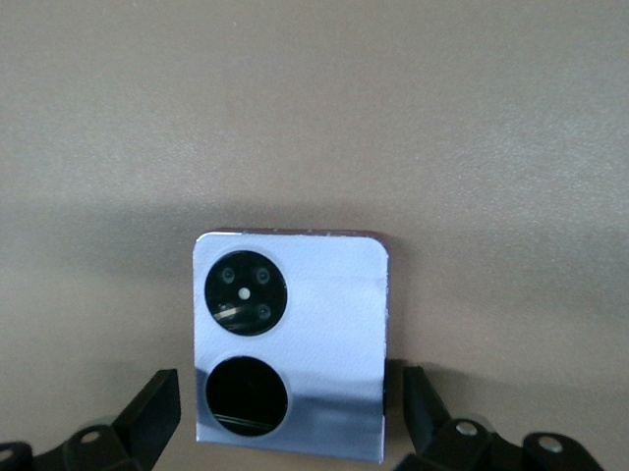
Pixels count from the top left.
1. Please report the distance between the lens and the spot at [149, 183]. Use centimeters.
About 16.2 cm
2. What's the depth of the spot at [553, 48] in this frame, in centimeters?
About 13.2 cm
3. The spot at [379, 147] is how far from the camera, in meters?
About 0.145 m
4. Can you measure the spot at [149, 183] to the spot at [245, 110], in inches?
About 2.0 in
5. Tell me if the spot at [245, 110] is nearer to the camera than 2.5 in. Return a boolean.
False
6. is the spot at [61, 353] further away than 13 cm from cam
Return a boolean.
True
